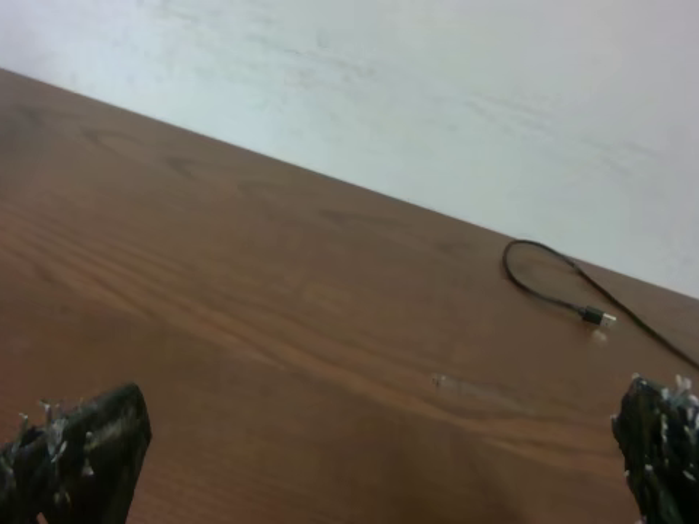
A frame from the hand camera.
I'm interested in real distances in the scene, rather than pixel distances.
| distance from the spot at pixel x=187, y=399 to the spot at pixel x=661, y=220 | 0.56 m |
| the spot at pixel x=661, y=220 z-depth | 0.55 m |
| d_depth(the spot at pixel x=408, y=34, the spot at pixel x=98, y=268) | 0.15 m |
